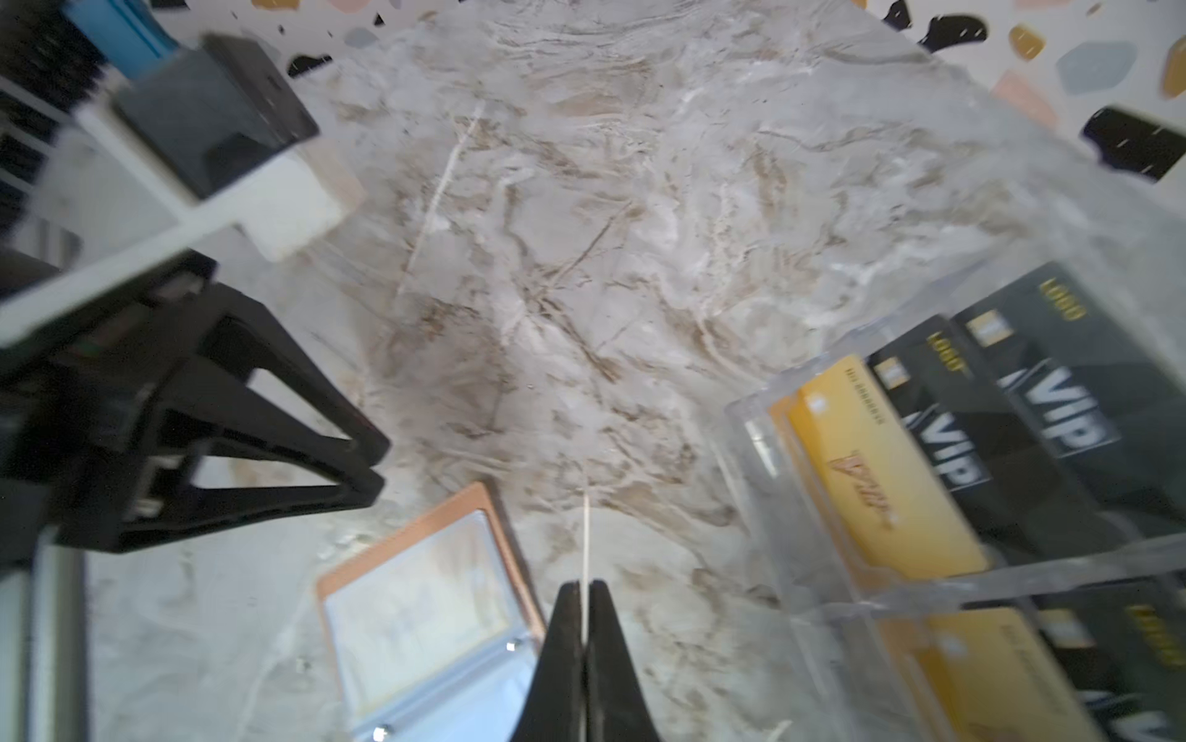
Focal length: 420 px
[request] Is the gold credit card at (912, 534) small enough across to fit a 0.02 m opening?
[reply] nope
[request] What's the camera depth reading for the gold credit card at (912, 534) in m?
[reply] Depth: 0.172 m.
